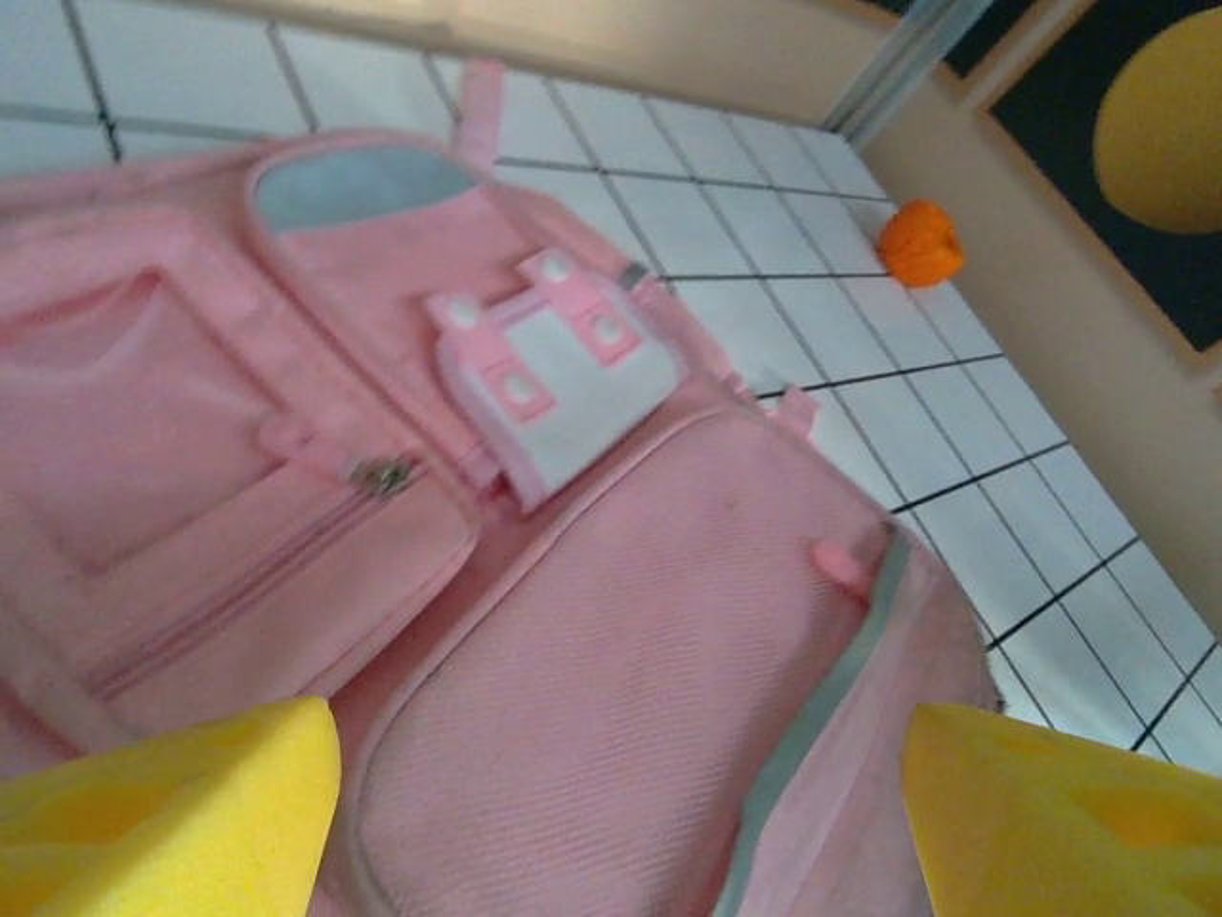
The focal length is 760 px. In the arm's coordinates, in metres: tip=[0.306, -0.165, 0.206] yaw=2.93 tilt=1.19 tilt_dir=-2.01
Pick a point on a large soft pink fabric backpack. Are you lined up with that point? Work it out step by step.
Large soft pink fabric backpack: pixel (573, 650)
Where the gripper would land if it went straight down: (392, 873)
Offset right in the picture ≈ 0.040 m
Offset up in the picture ≈ 0.060 m
Picture right, in the arm's axes = (cos(yaw), sin(yaw)) = (cos(2.93), sin(2.93)) = (-0.978, 0.210)
Picture up, in the arm's axes = (-sin(yaw), cos(yaw)) = (-0.210, -0.978)
Move = offset right × picture right + offset up × picture up = 0.040 × (-0.978, 0.210) + 0.060 × (-0.210, -0.978) = (-0.052, -0.050) m
Target = tip + move = (0.306, -0.165) + (-0.052, -0.050) = (0.254, -0.215) m
Distance to move = √((-0.052)² + (-0.050)²) = 0.072 m
Lined up (within 0.02 m)? 0.072 ≥ 0.02, so no
